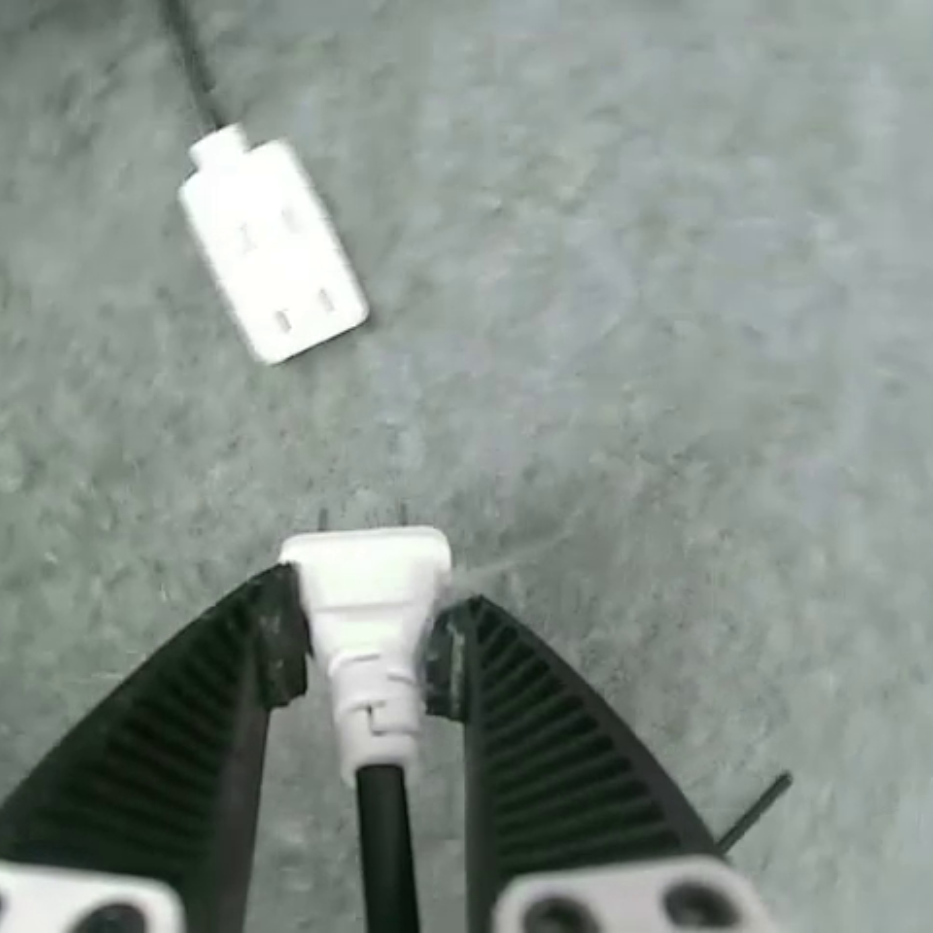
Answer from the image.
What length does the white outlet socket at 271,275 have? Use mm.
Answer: 57
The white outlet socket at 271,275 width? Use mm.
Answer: 32
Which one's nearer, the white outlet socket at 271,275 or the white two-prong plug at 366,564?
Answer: white two-prong plug
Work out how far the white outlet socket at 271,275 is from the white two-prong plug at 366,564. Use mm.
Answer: 111
